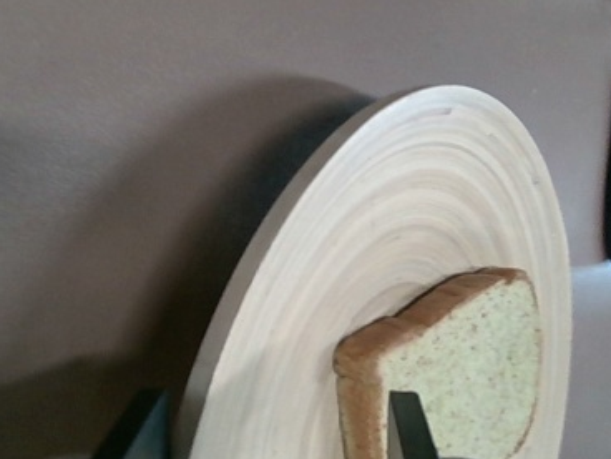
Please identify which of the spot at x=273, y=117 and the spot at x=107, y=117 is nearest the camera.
spot at x=107, y=117
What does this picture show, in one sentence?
It shows a close view of a slice of bread on a round, pale plate with ring patterns, with dark gripper tips at the bottom edge.
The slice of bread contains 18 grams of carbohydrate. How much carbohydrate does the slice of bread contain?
18 grams
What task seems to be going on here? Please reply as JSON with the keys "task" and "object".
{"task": "picking up or placing a slice of bread on a plate", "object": "slice of bread"}
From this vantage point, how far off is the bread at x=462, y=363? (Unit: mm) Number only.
298
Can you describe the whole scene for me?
A slice of bread with a brown crust rests on a round, pale plate with a ringed, wood-like pattern. The plate sits on a brownish-grey surface and casts a dark shadow to its left. Two dark gripper fingertips poke in at the bottom of the view.
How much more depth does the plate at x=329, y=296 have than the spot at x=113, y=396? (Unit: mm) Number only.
45
